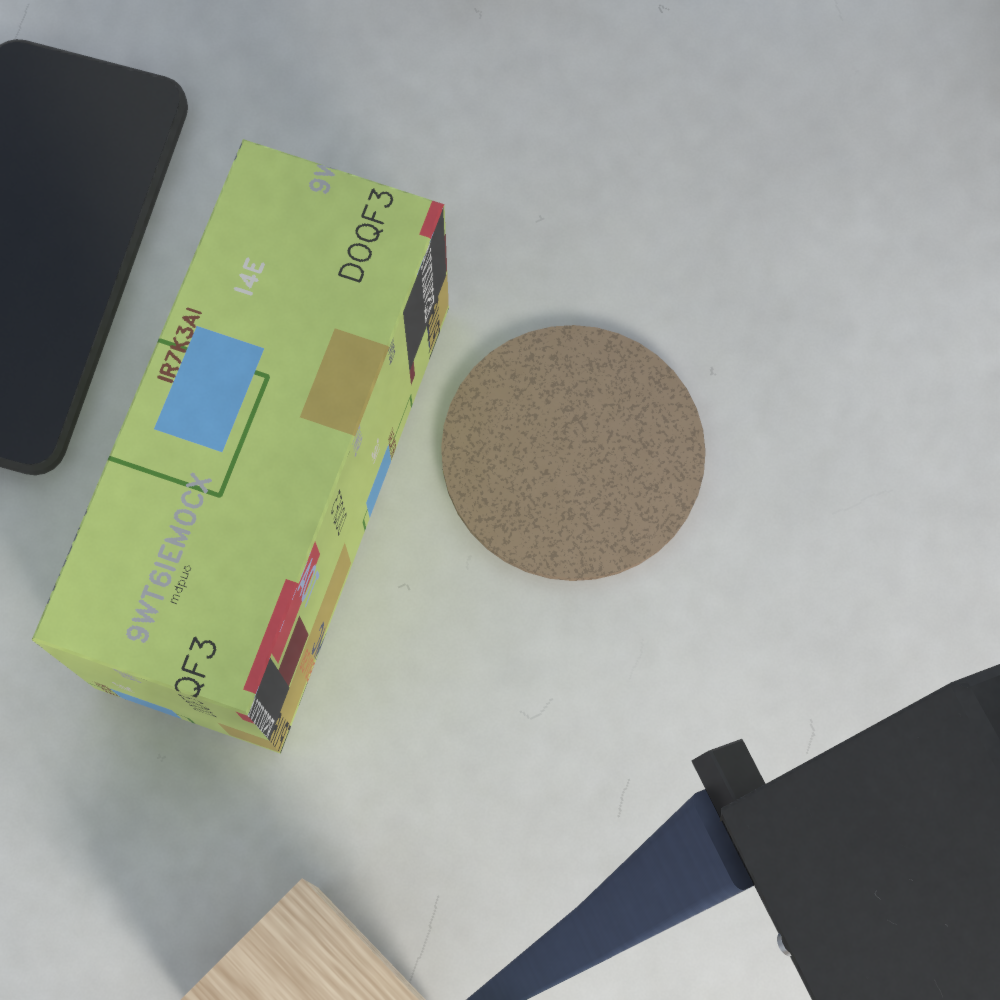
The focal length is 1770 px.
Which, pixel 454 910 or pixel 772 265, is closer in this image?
pixel 454 910

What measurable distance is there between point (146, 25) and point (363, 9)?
7.9cm

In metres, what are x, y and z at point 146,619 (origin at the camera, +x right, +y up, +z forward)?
(-0.100, -0.034, 0.501)

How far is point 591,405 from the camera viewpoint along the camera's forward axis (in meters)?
0.607

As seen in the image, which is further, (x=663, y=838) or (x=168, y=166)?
(x=168, y=166)

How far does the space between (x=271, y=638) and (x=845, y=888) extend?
21.2cm

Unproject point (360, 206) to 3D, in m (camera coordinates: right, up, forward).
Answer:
(-0.042, 0.089, 0.535)

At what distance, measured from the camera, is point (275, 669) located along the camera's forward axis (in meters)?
0.514

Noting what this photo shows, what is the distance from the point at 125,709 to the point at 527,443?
0.160 meters

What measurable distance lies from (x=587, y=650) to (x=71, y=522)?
179 millimetres

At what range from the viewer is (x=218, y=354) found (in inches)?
20.53

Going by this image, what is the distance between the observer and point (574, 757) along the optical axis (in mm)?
579

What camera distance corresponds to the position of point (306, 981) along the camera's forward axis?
0.508 metres

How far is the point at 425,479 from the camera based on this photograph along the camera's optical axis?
1.980ft

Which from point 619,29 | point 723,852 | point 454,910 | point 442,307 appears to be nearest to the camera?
point 723,852

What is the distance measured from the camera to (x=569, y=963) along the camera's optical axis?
0.397 metres

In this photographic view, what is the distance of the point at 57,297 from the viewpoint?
61.0cm
